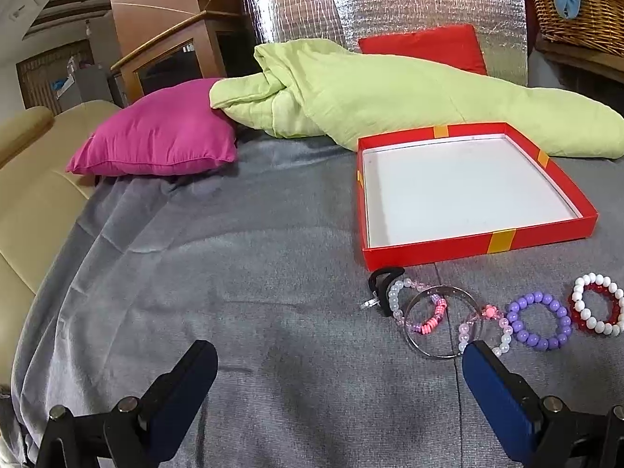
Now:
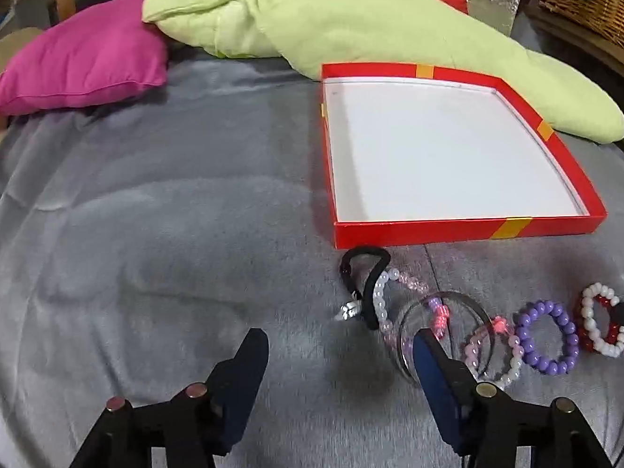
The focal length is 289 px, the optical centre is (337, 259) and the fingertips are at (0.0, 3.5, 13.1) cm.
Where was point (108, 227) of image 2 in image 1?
[198, 263]
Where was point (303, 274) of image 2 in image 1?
[343, 286]
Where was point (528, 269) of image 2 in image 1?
[522, 271]
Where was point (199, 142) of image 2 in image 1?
[268, 206]
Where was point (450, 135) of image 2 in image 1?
[461, 181]
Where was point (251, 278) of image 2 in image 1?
[306, 290]
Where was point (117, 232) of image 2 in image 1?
[206, 266]
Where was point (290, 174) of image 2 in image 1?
[336, 225]
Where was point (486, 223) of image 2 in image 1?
[477, 238]
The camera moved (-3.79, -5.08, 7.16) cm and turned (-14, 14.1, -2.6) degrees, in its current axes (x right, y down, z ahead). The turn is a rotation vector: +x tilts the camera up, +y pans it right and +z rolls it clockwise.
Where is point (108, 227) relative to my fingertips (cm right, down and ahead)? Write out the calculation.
In image 1: (198, 263)
Lens distortion: too large to triangulate
Depth by eye ~ 19.9 cm
Right of the camera ~ -20.6 cm
Down from the camera ~ -2.9 cm
Offset = (right, down, depth) - fingertips = (-20.6, -2.9, 19.9) - (0.0, 3.5, 13.1) = (-20.6, -6.4, 6.8) cm
Between the fingers? no
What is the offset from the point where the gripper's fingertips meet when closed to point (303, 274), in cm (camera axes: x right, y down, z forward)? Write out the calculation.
In image 1: (343, 286)
Lens distortion: small
Corrected for the turn = (343, 286) rotated by (14, -14.1, 2.6) degrees = (271, 213)
Shift in y = 213 - 274 = -61 px
Pixels from centre = 213 - 259 = -46 px
Depth = (focal length * move down - pixels from centre * move ahead) / shift = (289 * (-5.08) - (-46) * 7.16) / (-61) = (-1468.12 - (-329.36)) / (-61) = -1138.76 / (-61) = 18.7 cm
Right of the camera = (x - centre x) * depth / focal length = (303 - 337) * 18.7 / 289 = -2.2 cm
Down from the camera = (y - centre y) * depth / focal length = (274 - 259) * 18.7 / 289 = 1.0 cm
Offset = (right, down, depth) - fingertips = (-2.2, 1.0, 18.7) - (0.0, 3.5, 13.1) = (-2.2, -2.5, 5.6) cm
Between the fingers? no
